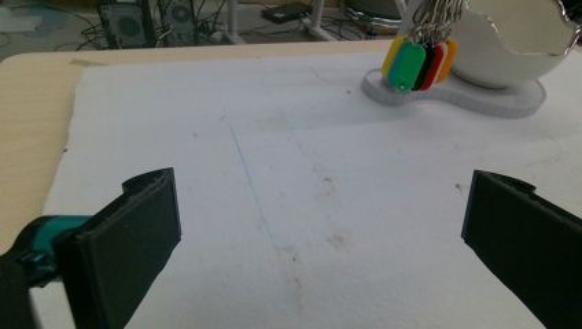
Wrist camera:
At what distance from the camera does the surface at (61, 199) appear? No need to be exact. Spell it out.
twenty centimetres

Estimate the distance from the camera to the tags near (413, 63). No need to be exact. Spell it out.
twenty-nine centimetres

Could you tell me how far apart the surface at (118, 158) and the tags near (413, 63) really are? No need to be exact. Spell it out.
twenty-eight centimetres

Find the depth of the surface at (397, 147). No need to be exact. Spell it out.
twenty-eight centimetres

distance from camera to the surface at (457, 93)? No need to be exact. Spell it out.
thirty-five centimetres

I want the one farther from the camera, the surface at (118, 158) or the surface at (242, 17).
the surface at (242, 17)

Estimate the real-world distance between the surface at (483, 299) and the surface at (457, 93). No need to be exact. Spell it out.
twenty-four centimetres

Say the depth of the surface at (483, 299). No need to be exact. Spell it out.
nineteen centimetres

